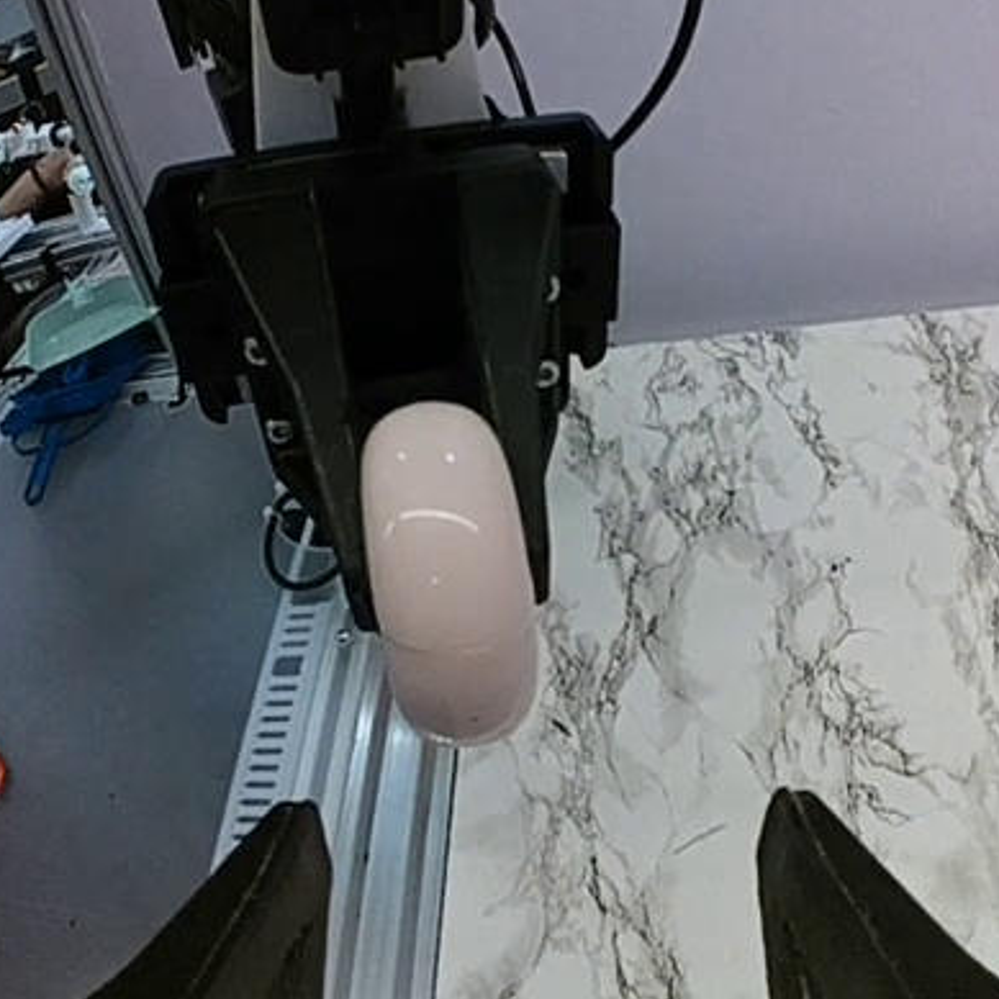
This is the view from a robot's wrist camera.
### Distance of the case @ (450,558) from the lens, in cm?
10.3 cm

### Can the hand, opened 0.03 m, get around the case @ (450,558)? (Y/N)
Y

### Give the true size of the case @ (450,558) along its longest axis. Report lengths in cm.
4.6 cm

